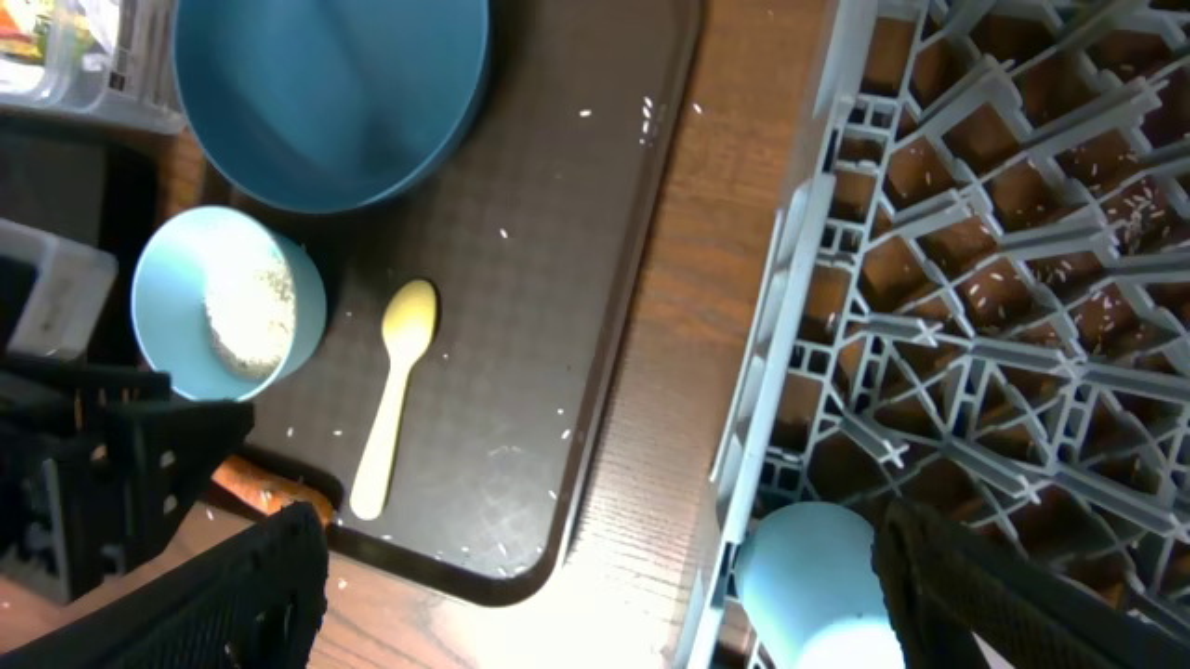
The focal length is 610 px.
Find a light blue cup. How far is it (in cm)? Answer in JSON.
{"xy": [212, 238], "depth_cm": 37.9}
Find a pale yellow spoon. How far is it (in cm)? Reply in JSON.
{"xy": [411, 314], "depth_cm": 37.9}
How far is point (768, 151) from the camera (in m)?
0.341
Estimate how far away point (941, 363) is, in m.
0.312
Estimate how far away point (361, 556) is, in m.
0.398
